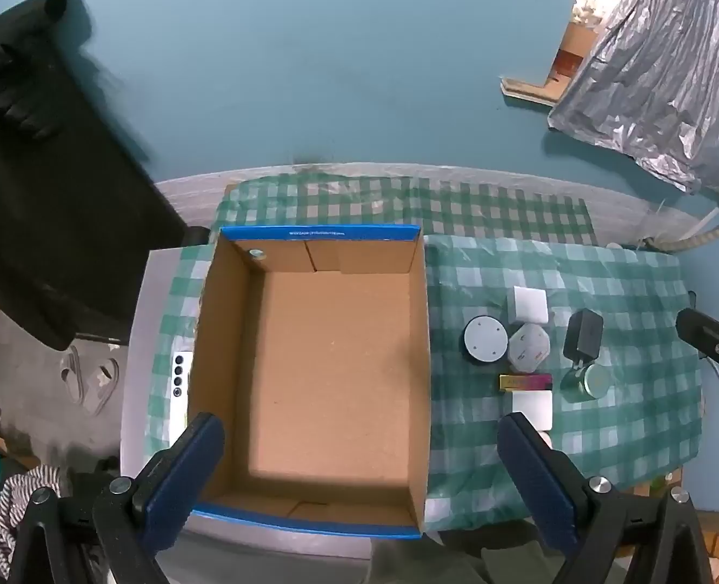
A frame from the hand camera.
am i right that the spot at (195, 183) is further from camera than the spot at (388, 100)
yes
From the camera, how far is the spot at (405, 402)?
37.8 centimetres
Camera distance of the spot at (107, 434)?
100.1 centimetres
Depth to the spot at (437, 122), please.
73.6 centimetres
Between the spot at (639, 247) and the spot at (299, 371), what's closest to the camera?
the spot at (299, 371)
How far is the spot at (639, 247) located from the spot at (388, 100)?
126.6 centimetres
